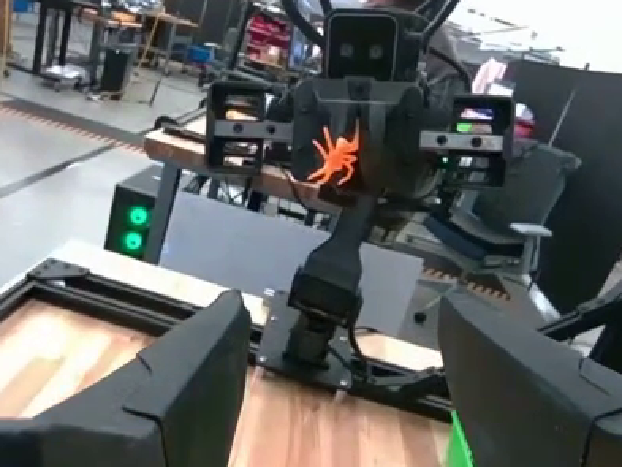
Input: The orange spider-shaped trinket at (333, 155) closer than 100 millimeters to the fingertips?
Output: Nope.
